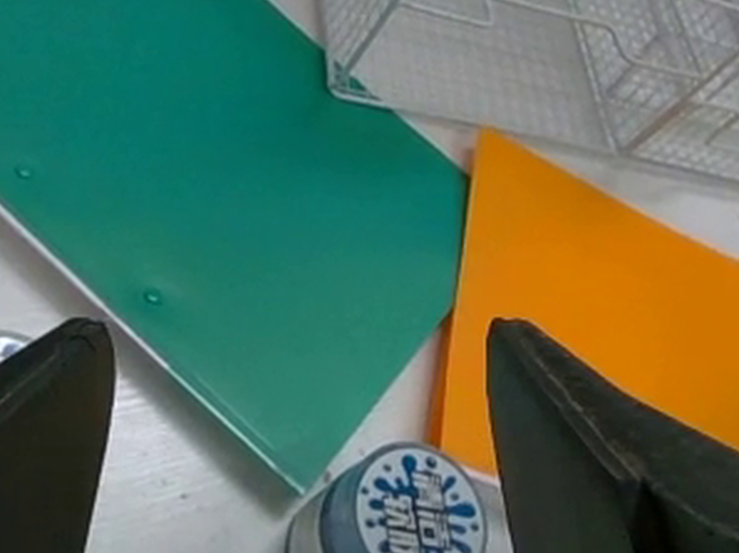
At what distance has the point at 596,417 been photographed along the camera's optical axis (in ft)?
0.332

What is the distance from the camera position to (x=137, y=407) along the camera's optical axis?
441mm

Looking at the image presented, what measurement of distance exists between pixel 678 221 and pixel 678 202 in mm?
18

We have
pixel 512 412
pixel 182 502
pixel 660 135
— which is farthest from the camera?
pixel 660 135

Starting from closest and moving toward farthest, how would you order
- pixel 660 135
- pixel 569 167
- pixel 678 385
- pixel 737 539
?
pixel 737 539, pixel 678 385, pixel 569 167, pixel 660 135

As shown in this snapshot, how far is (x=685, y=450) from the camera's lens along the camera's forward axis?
93 millimetres

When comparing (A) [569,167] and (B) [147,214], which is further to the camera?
(A) [569,167]

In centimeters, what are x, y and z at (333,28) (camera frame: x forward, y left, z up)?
(61.3, 2.3, 15.9)

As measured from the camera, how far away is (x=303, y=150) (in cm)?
55.3

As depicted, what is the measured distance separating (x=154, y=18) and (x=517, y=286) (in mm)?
261

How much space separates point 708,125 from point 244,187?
400 mm

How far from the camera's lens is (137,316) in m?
0.452

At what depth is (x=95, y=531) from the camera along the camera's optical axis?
40.7 cm

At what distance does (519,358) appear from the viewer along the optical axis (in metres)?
0.123

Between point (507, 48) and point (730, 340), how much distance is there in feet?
0.813

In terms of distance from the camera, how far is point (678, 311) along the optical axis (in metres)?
0.625

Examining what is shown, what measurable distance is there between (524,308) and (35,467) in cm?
46.8

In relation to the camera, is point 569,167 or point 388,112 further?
point 569,167

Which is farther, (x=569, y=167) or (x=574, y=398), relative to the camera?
(x=569, y=167)

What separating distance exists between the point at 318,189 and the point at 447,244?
0.082 meters

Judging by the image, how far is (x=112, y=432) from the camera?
43.1 cm

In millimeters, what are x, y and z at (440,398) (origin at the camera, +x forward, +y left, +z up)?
(506, -36, -62)

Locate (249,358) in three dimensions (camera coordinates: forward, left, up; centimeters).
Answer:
(47.0, 5.8, -3.9)
